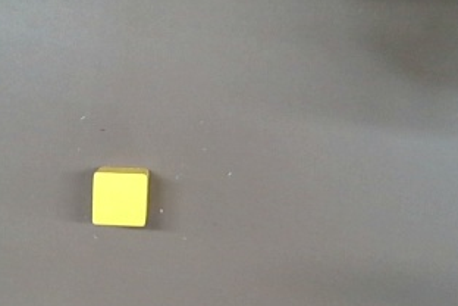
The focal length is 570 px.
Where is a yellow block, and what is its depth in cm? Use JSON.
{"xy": [119, 189], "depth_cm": 52.3}
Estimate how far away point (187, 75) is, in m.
0.550
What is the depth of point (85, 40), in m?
0.549
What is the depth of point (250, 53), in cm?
54.4
